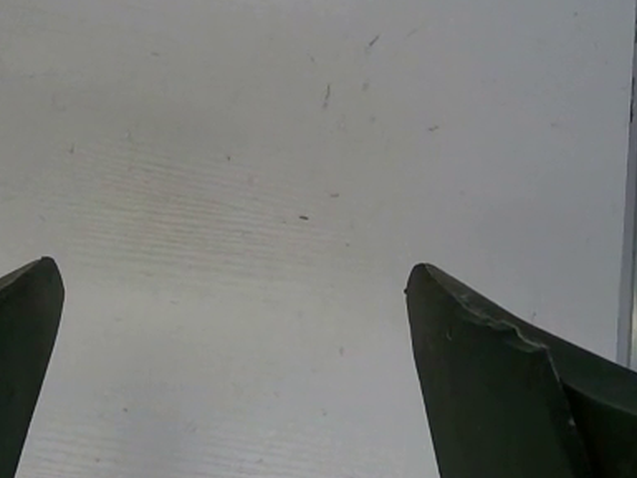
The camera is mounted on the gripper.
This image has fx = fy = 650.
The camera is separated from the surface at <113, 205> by 0.33 m.
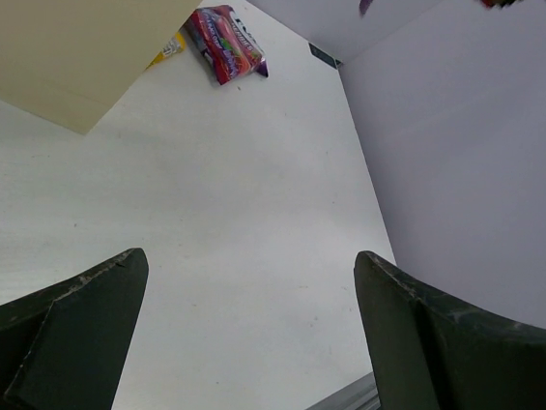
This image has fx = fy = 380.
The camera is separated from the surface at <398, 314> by 0.10 m.
